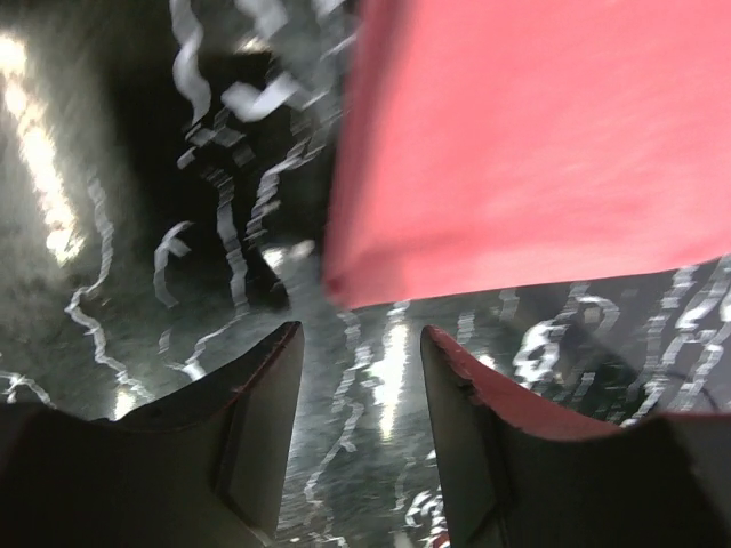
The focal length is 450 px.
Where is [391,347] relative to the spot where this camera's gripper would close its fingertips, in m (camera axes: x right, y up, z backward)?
(0.012, -0.010, -0.037)

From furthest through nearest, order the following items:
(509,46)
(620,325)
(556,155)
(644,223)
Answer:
(620,325) > (644,223) > (556,155) > (509,46)

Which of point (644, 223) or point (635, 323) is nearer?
point (644, 223)

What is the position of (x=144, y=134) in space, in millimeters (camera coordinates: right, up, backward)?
(-56, 36, -110)

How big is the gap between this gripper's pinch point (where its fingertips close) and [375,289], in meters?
0.02

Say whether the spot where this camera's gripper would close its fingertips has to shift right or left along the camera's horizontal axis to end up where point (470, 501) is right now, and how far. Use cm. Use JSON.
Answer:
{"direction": "right", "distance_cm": 2.1}

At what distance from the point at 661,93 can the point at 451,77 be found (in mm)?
93

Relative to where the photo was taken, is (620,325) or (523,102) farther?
(620,325)

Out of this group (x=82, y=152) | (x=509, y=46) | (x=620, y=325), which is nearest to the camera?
(x=82, y=152)

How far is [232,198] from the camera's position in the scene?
0.418ft

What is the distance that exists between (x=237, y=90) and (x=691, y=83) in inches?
6.64

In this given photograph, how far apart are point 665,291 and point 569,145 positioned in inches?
5.54

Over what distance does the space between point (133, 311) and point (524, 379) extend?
0.636 ft

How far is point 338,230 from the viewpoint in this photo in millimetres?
146

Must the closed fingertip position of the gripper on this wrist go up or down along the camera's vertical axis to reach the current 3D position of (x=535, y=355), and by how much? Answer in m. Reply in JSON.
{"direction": "down", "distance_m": 0.021}

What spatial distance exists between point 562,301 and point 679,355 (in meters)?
0.15

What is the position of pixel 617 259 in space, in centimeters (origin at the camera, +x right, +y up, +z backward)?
(11.8, 0.9, -20.8)

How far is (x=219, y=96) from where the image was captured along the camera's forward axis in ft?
0.37

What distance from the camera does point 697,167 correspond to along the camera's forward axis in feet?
0.64

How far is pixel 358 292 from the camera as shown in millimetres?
163

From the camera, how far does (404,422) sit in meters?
0.22

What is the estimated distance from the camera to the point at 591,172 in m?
0.17

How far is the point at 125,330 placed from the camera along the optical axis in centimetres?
13.5

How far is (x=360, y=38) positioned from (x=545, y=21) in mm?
59

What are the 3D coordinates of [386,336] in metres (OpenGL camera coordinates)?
(0.008, -0.024, -0.181)

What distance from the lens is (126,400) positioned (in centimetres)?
14.9

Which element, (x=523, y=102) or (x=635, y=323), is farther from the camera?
(x=635, y=323)
